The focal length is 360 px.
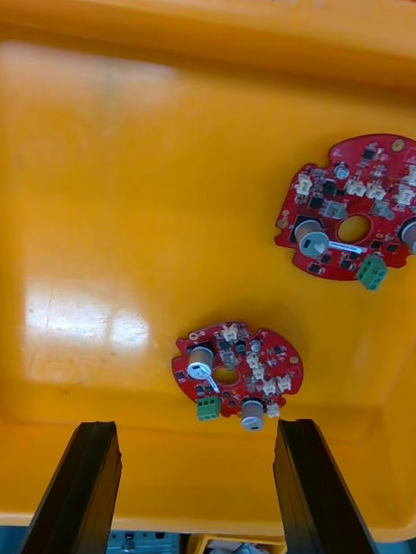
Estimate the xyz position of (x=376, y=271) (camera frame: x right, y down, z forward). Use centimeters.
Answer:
(9.9, -0.3, 20.9)

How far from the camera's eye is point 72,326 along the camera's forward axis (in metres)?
0.24

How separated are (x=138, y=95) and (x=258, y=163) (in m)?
0.07

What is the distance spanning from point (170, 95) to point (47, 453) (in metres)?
0.27

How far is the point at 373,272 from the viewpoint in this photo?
0.21m

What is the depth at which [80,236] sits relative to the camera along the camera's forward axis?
0.21m

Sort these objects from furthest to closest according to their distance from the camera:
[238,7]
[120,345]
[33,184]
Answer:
[120,345]
[33,184]
[238,7]

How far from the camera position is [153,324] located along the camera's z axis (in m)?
0.24

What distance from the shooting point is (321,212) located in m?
0.20

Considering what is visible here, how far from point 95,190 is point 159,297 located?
7.7 cm

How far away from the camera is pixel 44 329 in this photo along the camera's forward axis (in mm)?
239

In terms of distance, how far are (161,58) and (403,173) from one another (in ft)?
0.45

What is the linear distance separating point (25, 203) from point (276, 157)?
0.14m

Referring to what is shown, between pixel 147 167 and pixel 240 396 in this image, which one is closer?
pixel 147 167

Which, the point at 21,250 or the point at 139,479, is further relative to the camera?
the point at 139,479

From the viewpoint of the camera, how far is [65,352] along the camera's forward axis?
0.25 meters

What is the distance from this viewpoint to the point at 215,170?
19.3 cm

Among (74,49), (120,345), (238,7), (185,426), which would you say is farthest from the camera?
(185,426)

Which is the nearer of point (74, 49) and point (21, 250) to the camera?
point (74, 49)

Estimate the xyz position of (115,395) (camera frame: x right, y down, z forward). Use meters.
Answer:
(-0.070, 0.090, 0.270)

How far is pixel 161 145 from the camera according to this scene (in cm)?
18.6

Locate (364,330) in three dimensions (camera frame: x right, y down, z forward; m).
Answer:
(0.109, 0.038, 0.251)

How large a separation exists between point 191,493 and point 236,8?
0.938ft
